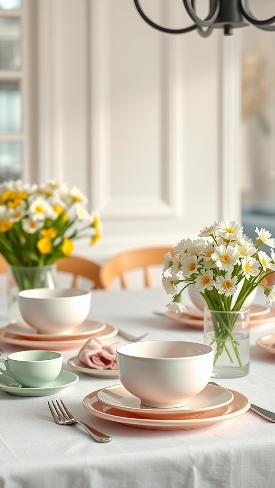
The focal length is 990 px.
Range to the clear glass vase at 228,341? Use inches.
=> Roughly 74.7 inches.
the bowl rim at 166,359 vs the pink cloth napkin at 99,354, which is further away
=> The pink cloth napkin.
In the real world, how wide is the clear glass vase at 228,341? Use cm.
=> Roughly 8.6 centimetres.
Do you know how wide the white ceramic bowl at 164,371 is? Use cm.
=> Roughly 15.0 centimetres.
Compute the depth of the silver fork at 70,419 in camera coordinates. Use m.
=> Roughly 1.625 metres.
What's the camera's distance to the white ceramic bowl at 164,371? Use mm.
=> Roughly 1577 millimetres.
